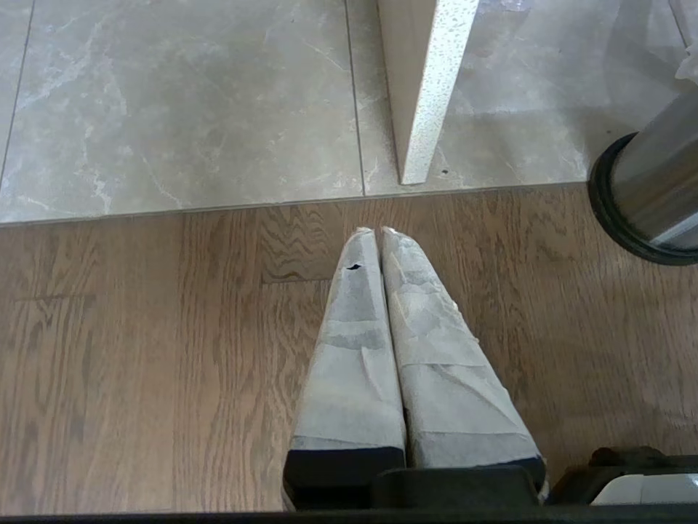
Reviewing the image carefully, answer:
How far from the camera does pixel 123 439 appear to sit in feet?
2.13

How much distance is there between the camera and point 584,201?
0.78 meters

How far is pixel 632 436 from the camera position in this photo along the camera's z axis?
25.94 inches

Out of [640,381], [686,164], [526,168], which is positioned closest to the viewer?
[686,164]

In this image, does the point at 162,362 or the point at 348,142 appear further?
the point at 348,142

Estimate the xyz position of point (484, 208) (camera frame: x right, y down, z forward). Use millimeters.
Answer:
(218, -86, 772)

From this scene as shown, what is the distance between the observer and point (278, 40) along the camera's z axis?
2.918 feet

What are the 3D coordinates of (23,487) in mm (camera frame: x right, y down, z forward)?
(-446, 310, 626)

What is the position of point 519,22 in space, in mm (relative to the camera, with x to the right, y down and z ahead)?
(319, -448, 898)

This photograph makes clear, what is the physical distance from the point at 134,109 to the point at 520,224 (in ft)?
2.27

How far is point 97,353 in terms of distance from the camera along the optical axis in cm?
68.7

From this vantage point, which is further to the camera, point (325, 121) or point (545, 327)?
point (325, 121)

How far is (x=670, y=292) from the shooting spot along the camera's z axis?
0.73 metres

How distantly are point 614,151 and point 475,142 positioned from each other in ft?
0.71

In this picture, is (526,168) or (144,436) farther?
(526,168)

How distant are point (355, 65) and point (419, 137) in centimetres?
29.7

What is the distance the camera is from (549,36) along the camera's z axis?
88.7cm

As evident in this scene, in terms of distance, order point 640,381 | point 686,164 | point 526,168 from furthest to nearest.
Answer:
point 526,168 > point 640,381 > point 686,164

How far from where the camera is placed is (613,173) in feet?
2.49

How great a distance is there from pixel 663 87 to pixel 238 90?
29.71 inches

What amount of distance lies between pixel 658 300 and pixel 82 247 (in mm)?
898

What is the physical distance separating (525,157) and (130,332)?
2.269 ft

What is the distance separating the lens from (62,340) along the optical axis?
0.69 m
